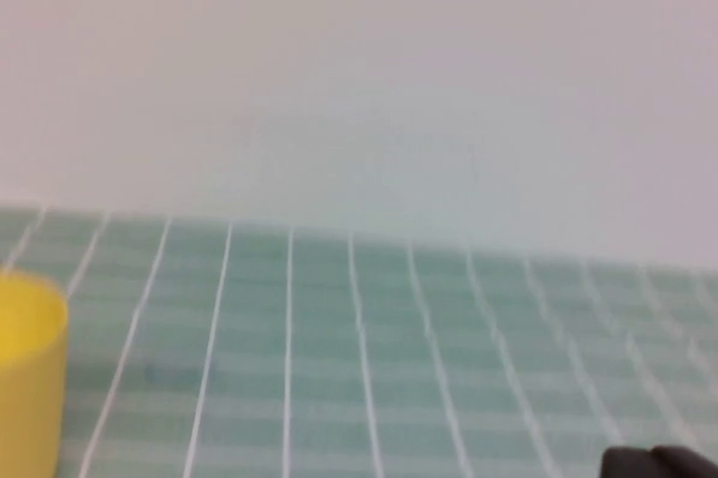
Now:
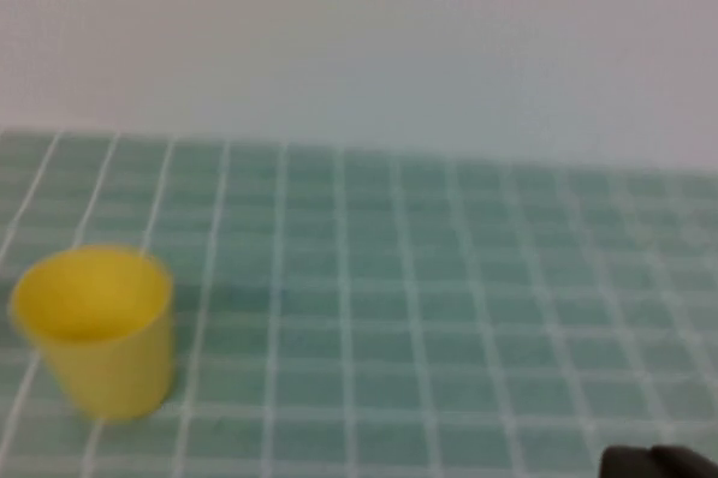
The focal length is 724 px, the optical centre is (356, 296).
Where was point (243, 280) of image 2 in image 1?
[162, 355]
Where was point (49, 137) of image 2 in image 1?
out of view
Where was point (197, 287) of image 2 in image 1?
[109, 363]
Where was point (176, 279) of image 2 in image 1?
[79, 353]
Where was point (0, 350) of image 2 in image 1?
out of view
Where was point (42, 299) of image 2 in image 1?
out of view
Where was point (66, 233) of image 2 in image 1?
out of view
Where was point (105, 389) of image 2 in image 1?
out of view
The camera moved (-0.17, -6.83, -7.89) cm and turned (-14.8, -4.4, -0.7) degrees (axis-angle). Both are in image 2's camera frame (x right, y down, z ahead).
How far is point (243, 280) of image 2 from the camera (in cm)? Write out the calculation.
Match in image 1: (162, 355)
Lens distortion: small
Corrected for the turn = (162, 355) rotated by (14.8, 4.4, 0.7) degrees = (219, 165)
Shift in y = 165 − 280 = -115 px
Pixels from centre = 165 − 296 = -131 px
Depth = (focal length × move down − pixels from centre × move ahead) / shift = (724 × (-6.83) − (-131) × (-7.89)) / (-115) = (-4944.92 − 1033.59) / (-115) = -5978.51 / (-115) = 52.0 cm
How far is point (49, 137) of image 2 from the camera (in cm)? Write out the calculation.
Match in image 1: out of view, so can't triangulate
Estimated depth ≈ 63.1 cm
